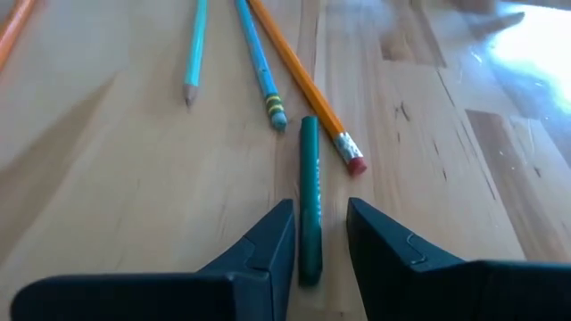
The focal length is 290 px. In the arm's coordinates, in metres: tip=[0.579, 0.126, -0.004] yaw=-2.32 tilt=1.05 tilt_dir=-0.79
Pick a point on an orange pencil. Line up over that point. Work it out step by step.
Orange pencil: at (348, 148)
Where the gripper would land: (318, 210)
Gap right in the picture ≈ 0.009 m
Gap up in the picture ≈ 0.015 m
Picture right, in the arm's axes = (cos(yaw), sin(yaw)) = (cos(-2.32), sin(-2.32)) = (-0.681, -0.732)
Picture up, in the arm's axes = (-sin(yaw), cos(yaw)) = (0.732, -0.681)
Move = gap right × picture right + gap up × picture up = 0.009 × (-0.681, -0.732) + 0.015 × (0.732, -0.681) = (0.005, -0.017) m
Target = tip + move = (0.579, 0.126) + (0.005, -0.017) = (0.584, 0.109) m
Length of the move = √(0.005² + (-0.017)²) = 0.018 m
Lined up already (within 0.02 m)? 0.018 < 0.02, so yes
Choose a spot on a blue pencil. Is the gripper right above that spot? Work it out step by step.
Blue pencil: at (274, 107)
Where the gripper would land: (318, 210)
Gap right in the picture ≈ -0.018 m
Gap up in the picture ≈ 0.032 m
Picture right, in the arm's axes = (cos(yaw), sin(yaw)) = (cos(-2.32), sin(-2.32)) = (-0.681, -0.732)
Picture up, in the arm's axes = (-sin(yaw), cos(yaw)) = (0.732, -0.681)
Move = gap right × picture right + gap up × picture up = -0.018 × (-0.681, -0.732) + 0.032 × (0.732, -0.681) = (0.036, -0.009) m
Target = tip + move = (0.579, 0.126) + (0.036, -0.009) = (0.615, 0.117) m
Length of the move = √(0.036² + (-0.009)²) = 0.037 m
Lined up (within 0.02 m)? 0.037 ≥ 0.02, so no
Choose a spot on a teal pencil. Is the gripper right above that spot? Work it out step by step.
Teal pencil: at (197, 45)
Where the gripper would land: (318, 210)
Gap right in the picture ≈ -0.055 m
Gap up in the picture ≈ 0.070 m
Picture right, in the arm's axes = (cos(yaw), sin(yaw)) = (cos(-2.32), sin(-2.32)) = (-0.681, -0.732)
Picture up, in the arm's axes = (-sin(yaw), cos(yaw)) = (0.732, -0.681)
Move = gap right × picture right + gap up × picture up = -0.055 × (-0.681, -0.732) + 0.070 × (0.732, -0.681) = (0.089, -0.007) m
Target = tip + move = (0.579, 0.126) + (0.089, -0.007) = (0.668, 0.119) m
Length of the move = √(0.089² + (-0.007)²) = 0.089 m
Lined up (within 0.02 m)? 0.089 ≥ 0.02, so no
